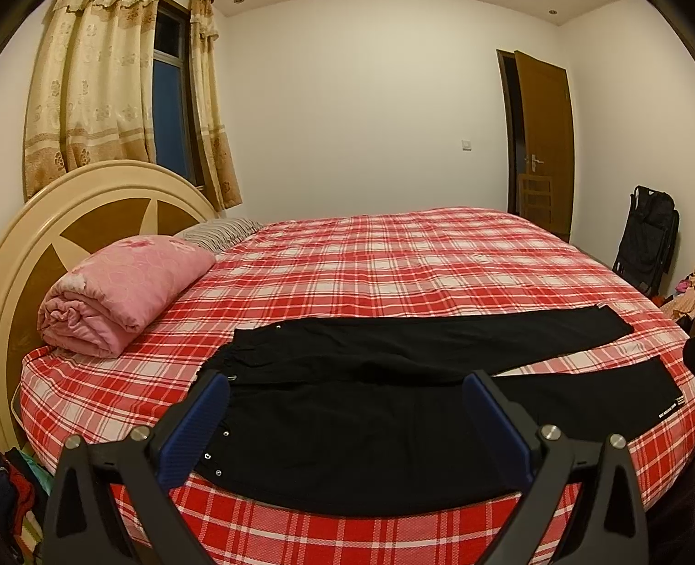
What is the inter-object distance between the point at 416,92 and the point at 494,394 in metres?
2.470

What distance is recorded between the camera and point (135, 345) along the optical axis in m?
0.508

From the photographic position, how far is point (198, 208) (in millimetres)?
1496

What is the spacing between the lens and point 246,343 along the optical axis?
0.508 metres

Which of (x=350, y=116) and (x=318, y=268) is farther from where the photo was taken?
(x=350, y=116)

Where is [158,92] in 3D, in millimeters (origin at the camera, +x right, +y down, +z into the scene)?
(-1115, -1147, 1095)

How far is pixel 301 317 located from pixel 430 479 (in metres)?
0.411

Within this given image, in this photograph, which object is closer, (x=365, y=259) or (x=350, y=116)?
(x=365, y=259)

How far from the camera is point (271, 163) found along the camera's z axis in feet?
7.028

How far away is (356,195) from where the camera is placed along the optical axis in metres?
2.252

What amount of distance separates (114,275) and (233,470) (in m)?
0.531

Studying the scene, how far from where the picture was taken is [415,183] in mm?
2206

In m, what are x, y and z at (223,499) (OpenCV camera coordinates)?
(-0.144, 0.249, 0.230)

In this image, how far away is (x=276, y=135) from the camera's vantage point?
2043mm

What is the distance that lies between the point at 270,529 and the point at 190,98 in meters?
2.144

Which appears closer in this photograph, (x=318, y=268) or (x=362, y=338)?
(x=362, y=338)

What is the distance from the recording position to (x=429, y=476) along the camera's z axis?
24.7cm

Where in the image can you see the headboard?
[78, 200]

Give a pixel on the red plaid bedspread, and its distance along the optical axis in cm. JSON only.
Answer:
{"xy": [376, 274], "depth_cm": 76.8}
